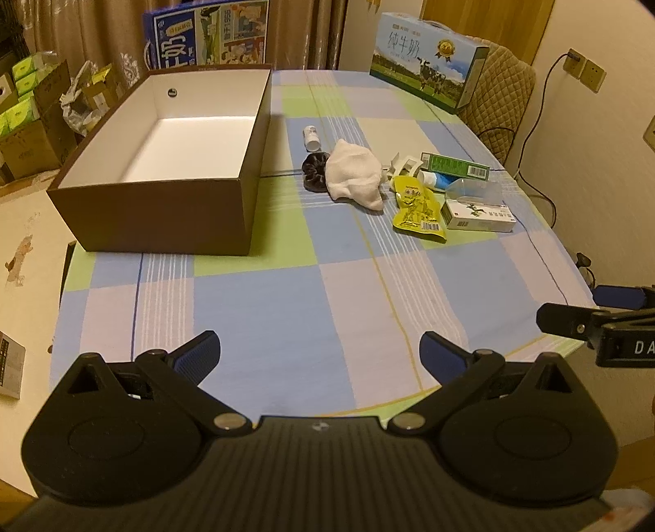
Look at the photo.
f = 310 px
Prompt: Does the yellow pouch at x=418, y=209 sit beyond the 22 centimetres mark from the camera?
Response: yep

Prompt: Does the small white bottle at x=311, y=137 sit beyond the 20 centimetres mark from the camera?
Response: yep

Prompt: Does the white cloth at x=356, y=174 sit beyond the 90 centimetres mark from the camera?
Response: nope

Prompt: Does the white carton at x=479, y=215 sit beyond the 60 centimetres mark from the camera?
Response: nope

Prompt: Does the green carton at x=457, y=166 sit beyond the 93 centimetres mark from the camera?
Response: nope

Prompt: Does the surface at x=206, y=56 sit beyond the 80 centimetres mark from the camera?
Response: nope

